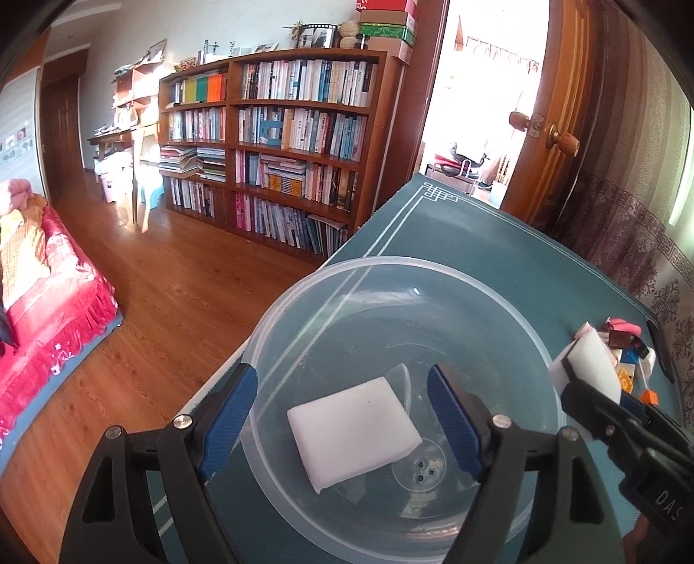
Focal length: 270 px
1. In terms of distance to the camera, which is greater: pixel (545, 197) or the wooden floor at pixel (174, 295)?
wooden floor at pixel (174, 295)
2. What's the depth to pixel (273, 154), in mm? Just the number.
1178
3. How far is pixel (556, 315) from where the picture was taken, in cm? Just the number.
25.2
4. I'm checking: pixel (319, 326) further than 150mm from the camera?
Yes
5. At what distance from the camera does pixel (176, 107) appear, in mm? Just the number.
1175
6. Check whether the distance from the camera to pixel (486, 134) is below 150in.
Yes
